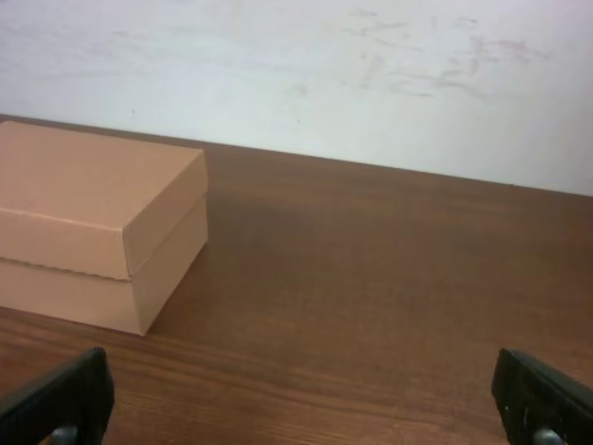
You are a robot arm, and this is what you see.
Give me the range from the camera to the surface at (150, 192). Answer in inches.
11.5

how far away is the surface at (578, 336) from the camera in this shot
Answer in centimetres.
34.1

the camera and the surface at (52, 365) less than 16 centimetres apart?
Nope.

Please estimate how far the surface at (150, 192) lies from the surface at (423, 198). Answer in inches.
14.6

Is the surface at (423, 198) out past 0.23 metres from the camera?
Yep.

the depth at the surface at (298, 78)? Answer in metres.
0.571

